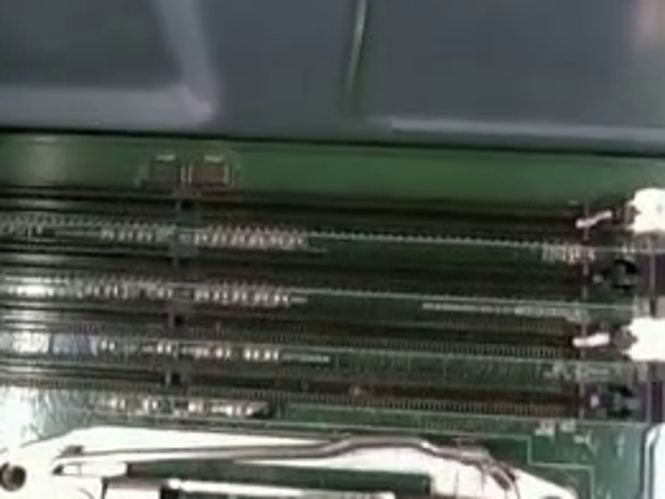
### What distance is point (x=368, y=14) from the camera at?
0.132 m

### Judge whether point (x=261, y=87) lies more than 0.3 m away from the camera. Answer yes or no.
no

### What is the depth value of point (x=370, y=118)?
0.175 m

### From where this photo was taken, how far away is point (x=355, y=176)?
0.182 m

### Camera distance of point (x=131, y=291)?
0.178 m

### Of point (x=457, y=3) and point (x=645, y=273), which sits deeper in the scene?
point (x=645, y=273)

### Distance between point (x=261, y=87) and point (x=355, y=176) please
0.028 m

### how far apart point (x=457, y=3) and point (x=131, y=291)
0.080 m

